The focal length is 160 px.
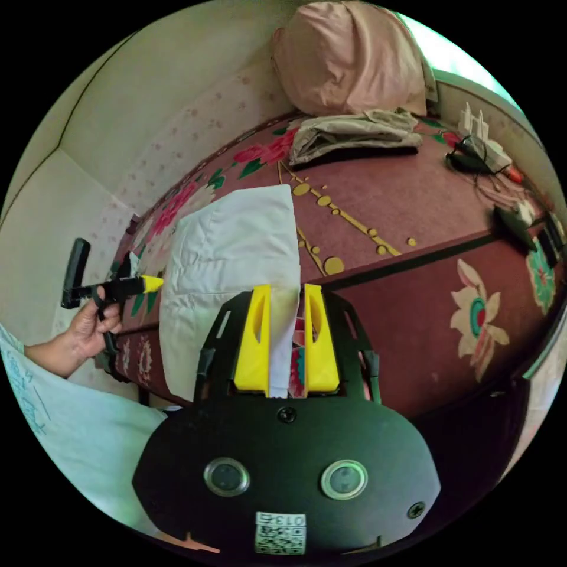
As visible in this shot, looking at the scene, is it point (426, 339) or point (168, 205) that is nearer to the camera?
point (426, 339)

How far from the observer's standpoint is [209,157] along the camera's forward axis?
1.593 meters

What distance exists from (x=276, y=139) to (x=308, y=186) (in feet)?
2.768

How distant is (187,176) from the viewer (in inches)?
64.63

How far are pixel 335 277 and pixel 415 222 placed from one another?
0.246 meters

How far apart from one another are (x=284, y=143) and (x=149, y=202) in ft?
8.228

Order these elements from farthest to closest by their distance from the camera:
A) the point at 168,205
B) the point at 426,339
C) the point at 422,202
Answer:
the point at 168,205
the point at 422,202
the point at 426,339

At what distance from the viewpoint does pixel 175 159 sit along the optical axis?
1.506 meters

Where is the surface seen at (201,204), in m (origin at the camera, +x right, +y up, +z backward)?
(-0.506, 0.497, -0.849)

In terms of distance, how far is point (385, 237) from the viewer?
32.6 cm

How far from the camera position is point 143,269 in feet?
2.976

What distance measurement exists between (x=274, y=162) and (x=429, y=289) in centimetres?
85.8

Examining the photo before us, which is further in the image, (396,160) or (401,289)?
(396,160)

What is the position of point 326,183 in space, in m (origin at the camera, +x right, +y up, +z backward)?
(0.141, 0.347, -0.479)

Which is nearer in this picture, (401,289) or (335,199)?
(401,289)

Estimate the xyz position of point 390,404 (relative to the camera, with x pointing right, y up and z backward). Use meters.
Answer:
(0.187, -0.209, -0.210)

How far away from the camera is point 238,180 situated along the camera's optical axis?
78.1cm

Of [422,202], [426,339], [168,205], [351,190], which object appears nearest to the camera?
[426,339]

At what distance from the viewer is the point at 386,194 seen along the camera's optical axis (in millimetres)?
364

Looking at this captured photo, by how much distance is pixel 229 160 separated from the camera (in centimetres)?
108.7

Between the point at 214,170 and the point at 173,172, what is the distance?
1228mm

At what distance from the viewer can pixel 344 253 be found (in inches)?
14.10

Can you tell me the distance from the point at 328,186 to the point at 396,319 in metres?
0.443
